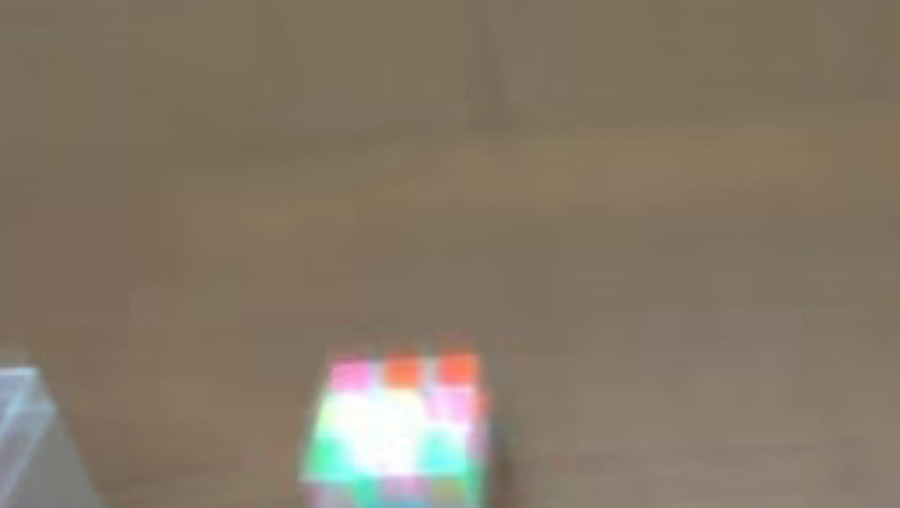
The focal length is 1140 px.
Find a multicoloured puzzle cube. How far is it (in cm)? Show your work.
Location: (404, 429)
Edges: (310, 492), (485, 484)
Size in the image = sqrt((485 - 310)**2 + (492 - 484)**2) = 175 px
Real size ~ 5.8 cm
Depth = focal length * real size / size in the image = 1140 * 5.8 / 175 = 37.8 cm
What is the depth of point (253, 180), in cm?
65.1
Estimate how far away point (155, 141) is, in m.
0.675
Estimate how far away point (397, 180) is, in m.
0.630
